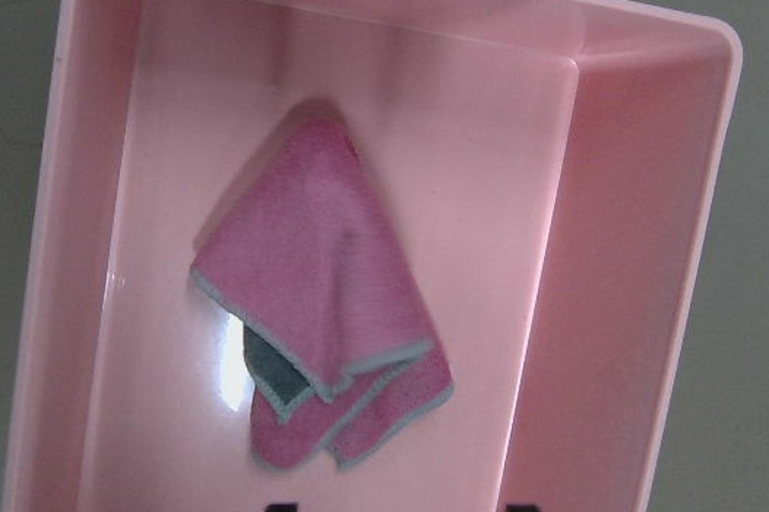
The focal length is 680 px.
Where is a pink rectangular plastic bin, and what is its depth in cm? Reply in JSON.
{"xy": [537, 126], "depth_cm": 35.3}
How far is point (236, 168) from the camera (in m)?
0.33
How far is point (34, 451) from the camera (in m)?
0.24
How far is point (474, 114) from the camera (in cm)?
34.7
